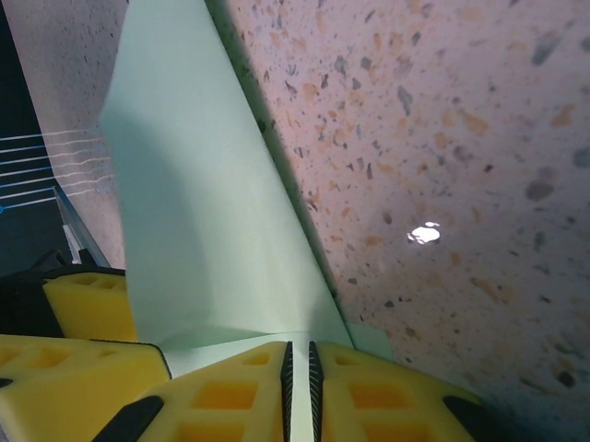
How far is the point at [204, 134] from where the picture was taken?
A) 0.109 metres
B) 0.238 metres
C) 0.049 metres
=> A
In this picture, how far from the camera is the point at [53, 157]?
A) 0.160 metres
B) 0.281 metres
C) 0.496 metres
=> C
Check which of the point at [364, 122] and the point at [315, 306] is farther from the camera.
A) the point at [315, 306]
B) the point at [364, 122]
=> A
Give me the range from the camera to the point at [196, 42].
A) 0.098 metres
B) 0.158 metres
=> A
